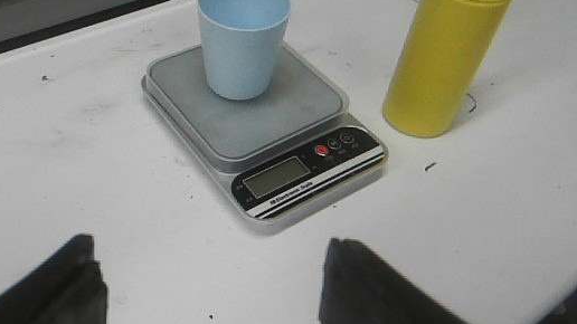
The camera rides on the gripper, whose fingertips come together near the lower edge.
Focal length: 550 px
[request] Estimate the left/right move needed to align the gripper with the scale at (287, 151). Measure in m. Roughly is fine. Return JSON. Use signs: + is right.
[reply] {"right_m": 0.06}
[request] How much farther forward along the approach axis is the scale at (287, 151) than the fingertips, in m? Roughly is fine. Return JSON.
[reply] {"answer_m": 0.33}
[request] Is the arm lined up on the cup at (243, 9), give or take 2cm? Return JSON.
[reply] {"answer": false}
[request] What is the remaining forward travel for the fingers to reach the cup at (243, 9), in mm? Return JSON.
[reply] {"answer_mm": 379}
